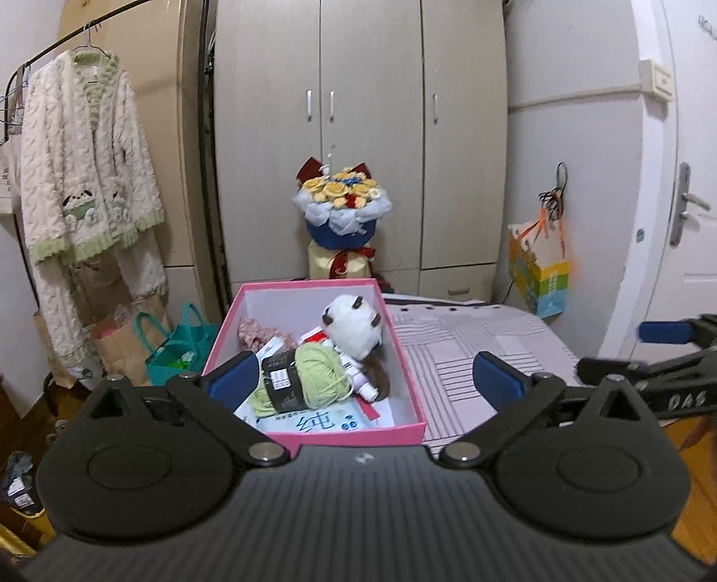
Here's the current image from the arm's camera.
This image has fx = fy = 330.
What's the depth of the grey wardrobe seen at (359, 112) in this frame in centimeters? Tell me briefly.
I'd say 100.5 cm.
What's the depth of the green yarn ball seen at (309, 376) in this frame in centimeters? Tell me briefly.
I'd say 35.9 cm.
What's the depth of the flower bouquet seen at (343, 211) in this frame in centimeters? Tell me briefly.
I'd say 84.1 cm.
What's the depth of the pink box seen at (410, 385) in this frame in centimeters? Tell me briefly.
I'd say 30.0 cm.
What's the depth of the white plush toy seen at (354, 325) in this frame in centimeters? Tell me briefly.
I'd say 41.7 cm.
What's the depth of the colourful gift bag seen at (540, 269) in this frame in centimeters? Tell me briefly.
I'd say 81.3 cm.
